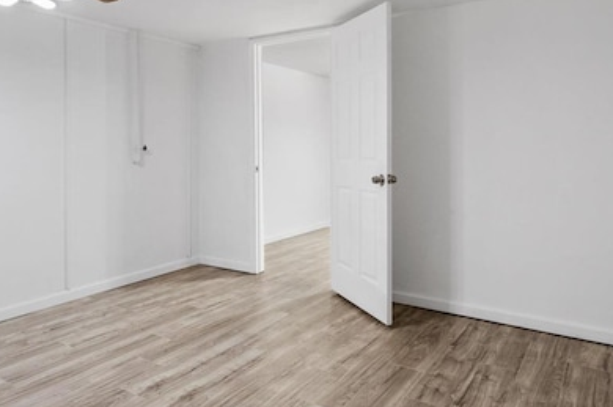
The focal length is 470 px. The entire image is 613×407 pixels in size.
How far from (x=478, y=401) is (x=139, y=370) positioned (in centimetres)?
175

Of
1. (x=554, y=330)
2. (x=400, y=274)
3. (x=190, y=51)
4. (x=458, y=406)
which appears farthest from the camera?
(x=190, y=51)

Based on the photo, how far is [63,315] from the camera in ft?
11.3

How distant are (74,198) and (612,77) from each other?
3907 mm

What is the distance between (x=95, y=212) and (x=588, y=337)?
369 centimetres

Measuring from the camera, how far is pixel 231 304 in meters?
3.72

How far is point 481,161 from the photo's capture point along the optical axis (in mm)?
3369

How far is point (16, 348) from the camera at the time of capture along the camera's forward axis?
288cm

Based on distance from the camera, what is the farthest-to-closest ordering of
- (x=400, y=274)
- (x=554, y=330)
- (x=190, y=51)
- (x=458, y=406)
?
(x=190, y=51), (x=400, y=274), (x=554, y=330), (x=458, y=406)

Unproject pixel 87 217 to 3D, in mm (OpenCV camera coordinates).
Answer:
(-1828, 108, 3815)

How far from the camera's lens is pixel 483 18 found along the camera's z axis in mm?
3236

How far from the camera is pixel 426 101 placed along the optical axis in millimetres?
3517

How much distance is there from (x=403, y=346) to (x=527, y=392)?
715mm

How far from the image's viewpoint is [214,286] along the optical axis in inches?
164

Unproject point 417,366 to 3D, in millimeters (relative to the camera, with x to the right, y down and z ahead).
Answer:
(600, 882, 2721)

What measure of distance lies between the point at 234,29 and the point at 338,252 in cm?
214

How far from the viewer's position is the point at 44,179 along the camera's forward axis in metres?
3.47

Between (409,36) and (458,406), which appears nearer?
(458,406)

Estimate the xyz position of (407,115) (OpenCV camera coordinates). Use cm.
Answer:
(78, -69, 360)

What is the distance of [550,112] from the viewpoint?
310cm

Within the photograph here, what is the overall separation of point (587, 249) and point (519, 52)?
134 centimetres

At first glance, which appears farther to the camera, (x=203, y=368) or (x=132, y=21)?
(x=132, y=21)

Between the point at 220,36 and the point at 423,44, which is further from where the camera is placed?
the point at 220,36
